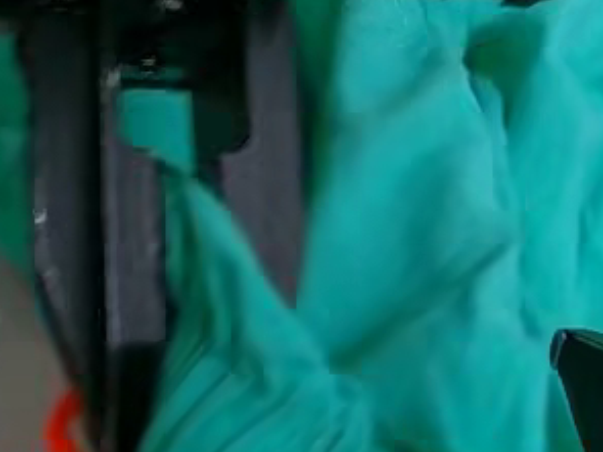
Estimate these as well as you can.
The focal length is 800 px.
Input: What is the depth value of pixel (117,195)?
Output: Maybe 10.4 cm.
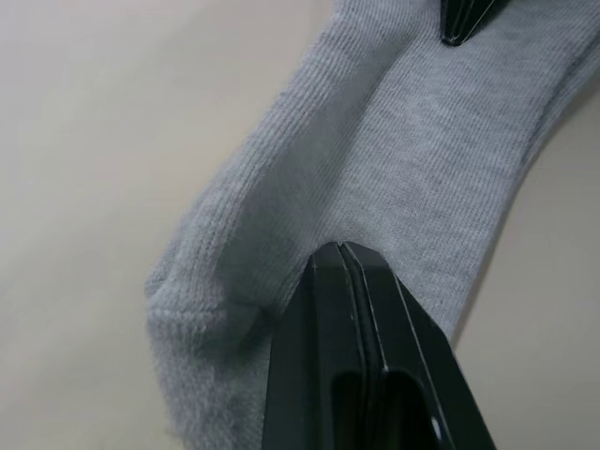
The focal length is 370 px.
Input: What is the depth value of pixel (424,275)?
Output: Maybe 8.8 cm.
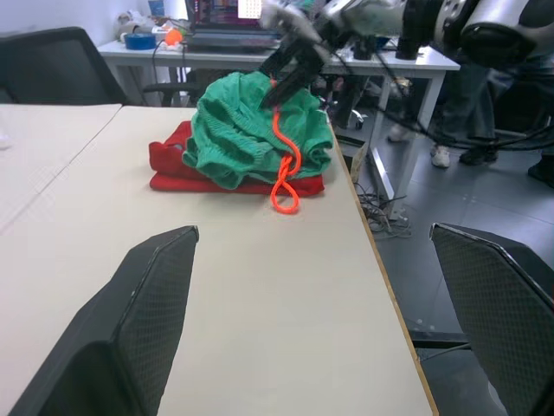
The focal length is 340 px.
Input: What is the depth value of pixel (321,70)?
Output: Maybe 42.5 cm.
